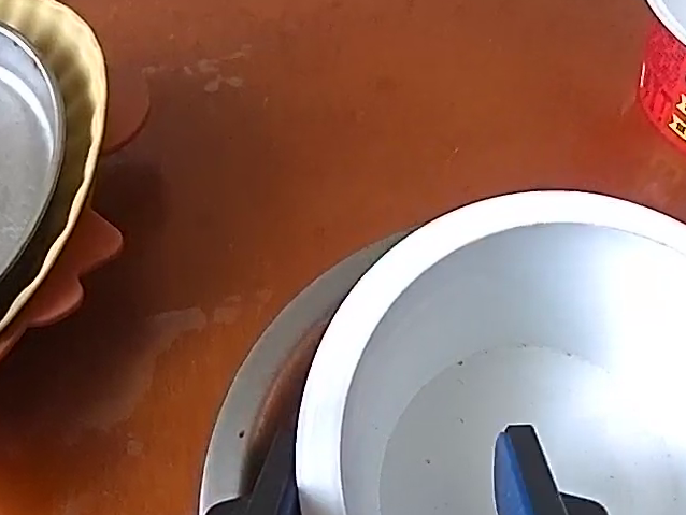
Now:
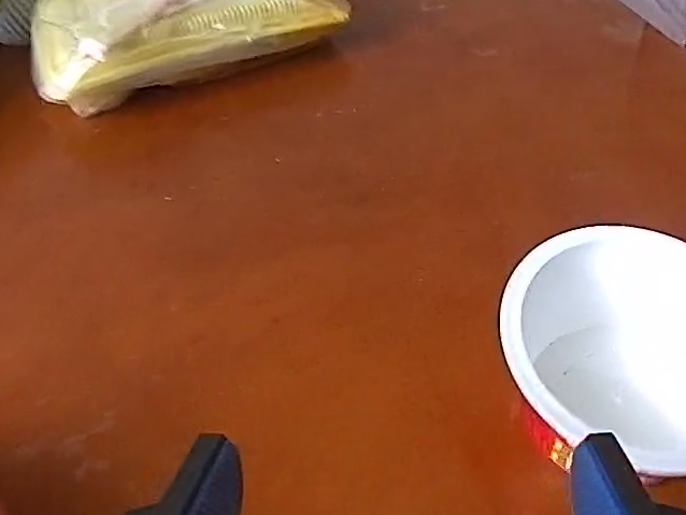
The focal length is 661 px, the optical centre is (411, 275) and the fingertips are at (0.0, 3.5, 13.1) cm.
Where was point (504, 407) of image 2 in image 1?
[617, 101]
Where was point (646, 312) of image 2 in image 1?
out of view
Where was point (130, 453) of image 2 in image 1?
[265, 77]
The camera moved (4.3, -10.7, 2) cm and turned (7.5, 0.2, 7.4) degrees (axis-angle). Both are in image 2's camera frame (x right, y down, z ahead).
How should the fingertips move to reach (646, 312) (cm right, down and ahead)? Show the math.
In image 1: out of view, so can't triangulate
Depth ≈ 27.0 cm
Right of the camera ≈ 10.1 cm
Down from the camera ≈ 1.6 cm
Offset = (right, down, depth) - fingertips = (10.1, 1.6, 27.0) - (0.0, 3.5, 13.1) = (10.1, -1.9, 13.9) cm
Would the fingertips close on that exact spot? no
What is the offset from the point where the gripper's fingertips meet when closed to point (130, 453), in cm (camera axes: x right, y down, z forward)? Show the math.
In image 1: (265, 77)
Lens distortion: too large to triangulate
Depth ≈ 23.8 cm
Right of the camera ≈ -11.1 cm
Down from the camera ≈ 7.0 cm
Offset = (right, down, depth) - fingertips = (-11.1, 7.0, 23.8) - (0.0, 3.5, 13.1) = (-11.1, 3.5, 10.7) cm
Would the fingertips close on that exact spot? no
